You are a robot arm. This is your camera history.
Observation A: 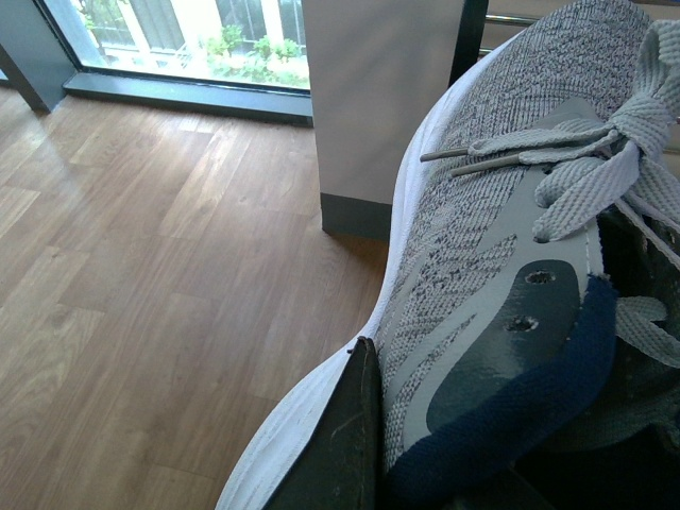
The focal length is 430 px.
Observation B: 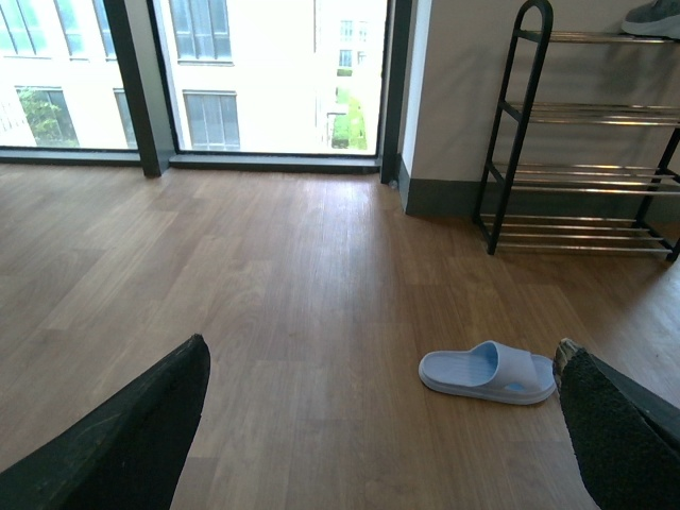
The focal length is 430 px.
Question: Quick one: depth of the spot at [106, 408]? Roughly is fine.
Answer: approximately 7 centimetres

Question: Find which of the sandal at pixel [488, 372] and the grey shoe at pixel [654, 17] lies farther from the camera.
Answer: the grey shoe

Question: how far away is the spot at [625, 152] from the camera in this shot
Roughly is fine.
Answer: approximately 122 centimetres

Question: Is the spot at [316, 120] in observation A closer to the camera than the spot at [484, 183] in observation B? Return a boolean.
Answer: true

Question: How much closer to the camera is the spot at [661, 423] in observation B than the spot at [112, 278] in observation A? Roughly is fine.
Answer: 78 centimetres

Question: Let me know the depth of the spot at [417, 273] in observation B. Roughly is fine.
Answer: approximately 103 centimetres

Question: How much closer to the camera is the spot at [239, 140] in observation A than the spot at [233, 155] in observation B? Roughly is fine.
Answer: 67 centimetres

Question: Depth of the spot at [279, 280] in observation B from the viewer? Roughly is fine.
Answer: approximately 100 centimetres

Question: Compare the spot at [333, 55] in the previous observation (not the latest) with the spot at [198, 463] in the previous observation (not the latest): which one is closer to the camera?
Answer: the spot at [333, 55] in the previous observation (not the latest)

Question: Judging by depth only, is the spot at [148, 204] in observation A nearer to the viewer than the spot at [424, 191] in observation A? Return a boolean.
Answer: false

